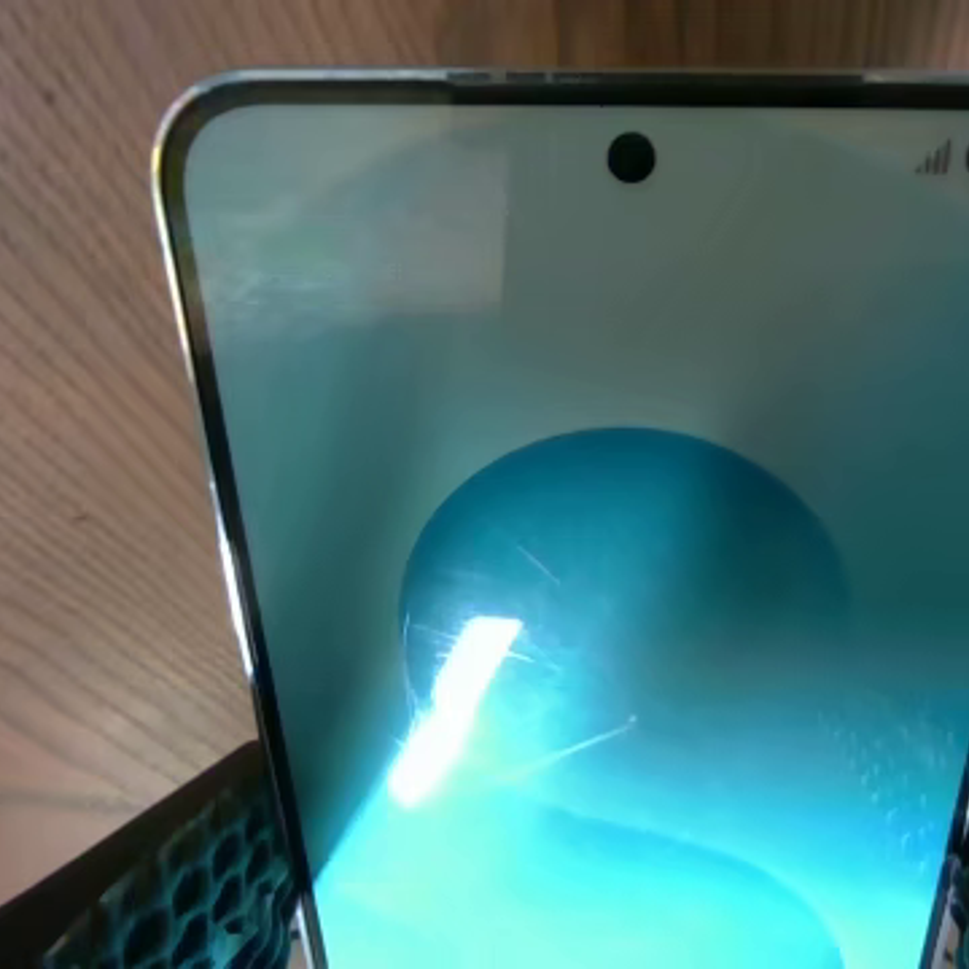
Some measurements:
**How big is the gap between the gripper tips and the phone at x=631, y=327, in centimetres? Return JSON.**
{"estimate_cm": 5.3}

